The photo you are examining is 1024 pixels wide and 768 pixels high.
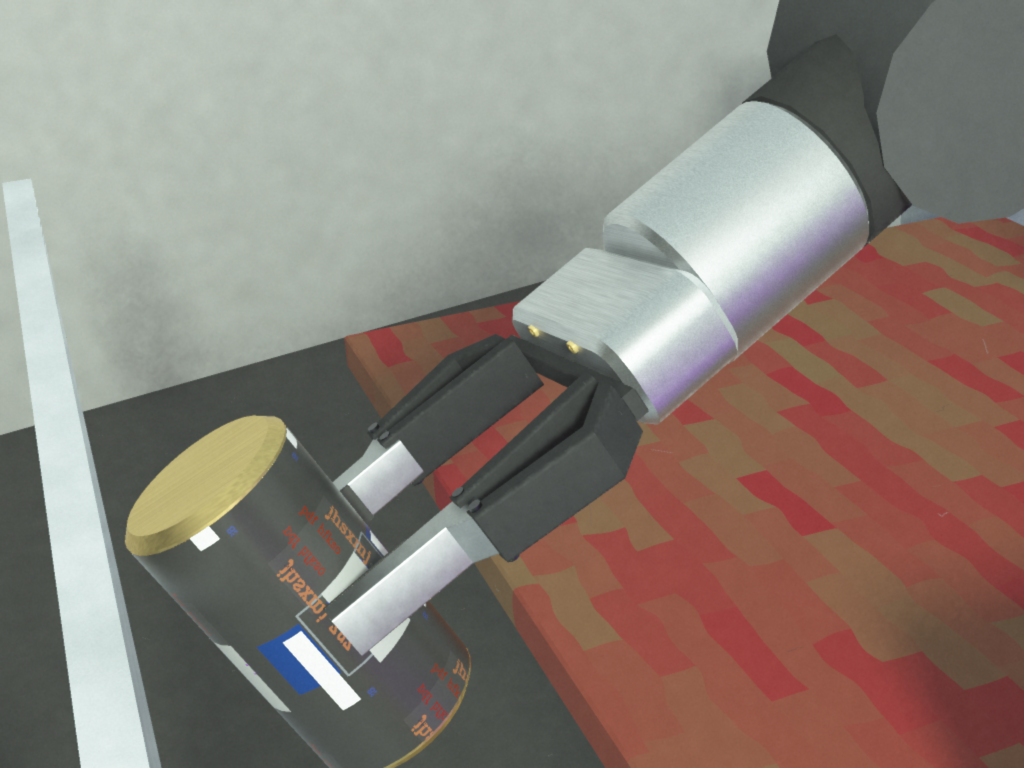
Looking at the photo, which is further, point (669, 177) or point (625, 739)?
point (625, 739)

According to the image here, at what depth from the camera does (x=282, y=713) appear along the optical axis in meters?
0.476

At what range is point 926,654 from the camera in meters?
0.713

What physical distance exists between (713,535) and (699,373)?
36.9 cm

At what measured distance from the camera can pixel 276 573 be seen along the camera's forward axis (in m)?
0.441

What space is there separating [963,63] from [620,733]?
0.358 metres

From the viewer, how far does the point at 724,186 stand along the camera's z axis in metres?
0.488

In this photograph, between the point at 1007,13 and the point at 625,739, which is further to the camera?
the point at 625,739

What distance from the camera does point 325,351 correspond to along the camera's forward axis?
313.5 cm

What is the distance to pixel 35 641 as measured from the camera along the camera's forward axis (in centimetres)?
220.2

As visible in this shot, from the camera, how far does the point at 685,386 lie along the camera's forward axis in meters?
0.471

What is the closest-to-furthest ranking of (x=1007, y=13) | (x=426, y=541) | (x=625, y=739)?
1. (x=426, y=541)
2. (x=1007, y=13)
3. (x=625, y=739)

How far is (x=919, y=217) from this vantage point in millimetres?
1510

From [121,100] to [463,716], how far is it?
4.831 feet

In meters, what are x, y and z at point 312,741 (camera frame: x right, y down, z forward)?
(-0.070, 0.126, 0.479)

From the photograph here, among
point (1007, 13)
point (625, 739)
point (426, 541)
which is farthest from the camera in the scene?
point (625, 739)

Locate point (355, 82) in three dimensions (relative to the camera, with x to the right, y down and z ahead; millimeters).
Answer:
(-342, -659, 2978)

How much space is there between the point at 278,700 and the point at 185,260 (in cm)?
256.0

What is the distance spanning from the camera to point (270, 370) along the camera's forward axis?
3.060m

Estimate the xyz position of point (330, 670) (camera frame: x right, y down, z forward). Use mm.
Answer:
(-61, 96, 456)

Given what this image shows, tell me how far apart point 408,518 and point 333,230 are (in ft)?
2.873

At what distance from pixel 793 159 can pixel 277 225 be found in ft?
8.546

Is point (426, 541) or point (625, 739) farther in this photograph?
point (625, 739)
